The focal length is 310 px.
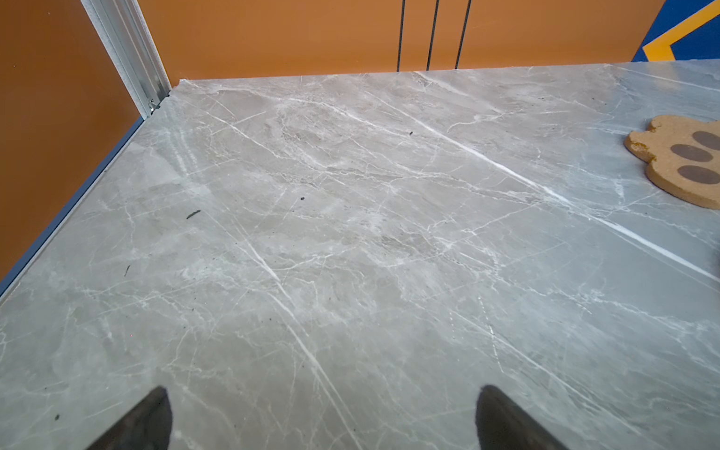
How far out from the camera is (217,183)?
26.3 cm

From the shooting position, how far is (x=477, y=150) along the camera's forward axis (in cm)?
29.0

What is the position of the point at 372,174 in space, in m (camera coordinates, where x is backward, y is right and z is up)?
(-0.270, 0.008, 0.040)

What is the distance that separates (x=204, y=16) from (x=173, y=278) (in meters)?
0.329

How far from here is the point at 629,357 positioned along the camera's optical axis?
0.177 metres

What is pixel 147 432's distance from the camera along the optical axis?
0.251ft

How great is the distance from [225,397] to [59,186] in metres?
0.263

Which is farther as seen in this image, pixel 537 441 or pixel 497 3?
pixel 497 3

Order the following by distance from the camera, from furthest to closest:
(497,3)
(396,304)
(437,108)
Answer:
(497,3) → (437,108) → (396,304)

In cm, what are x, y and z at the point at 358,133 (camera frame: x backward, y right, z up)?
(-30.9, -0.3, 8.3)

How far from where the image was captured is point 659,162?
0.264m

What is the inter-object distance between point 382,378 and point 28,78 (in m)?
0.371

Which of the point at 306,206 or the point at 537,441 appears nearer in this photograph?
the point at 537,441

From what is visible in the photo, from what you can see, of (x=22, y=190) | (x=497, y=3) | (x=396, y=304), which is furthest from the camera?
(x=497, y=3)

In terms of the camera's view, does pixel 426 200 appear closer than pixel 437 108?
Yes

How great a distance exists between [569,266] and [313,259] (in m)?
0.161

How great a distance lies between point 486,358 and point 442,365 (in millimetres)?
23

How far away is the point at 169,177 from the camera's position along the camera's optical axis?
27.0cm

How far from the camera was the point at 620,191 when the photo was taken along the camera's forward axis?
0.835ft

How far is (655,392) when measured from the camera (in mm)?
166

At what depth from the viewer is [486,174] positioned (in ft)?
0.879

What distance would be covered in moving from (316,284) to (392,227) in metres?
0.068

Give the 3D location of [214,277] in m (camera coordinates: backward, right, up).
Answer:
(-0.203, -0.099, -0.033)
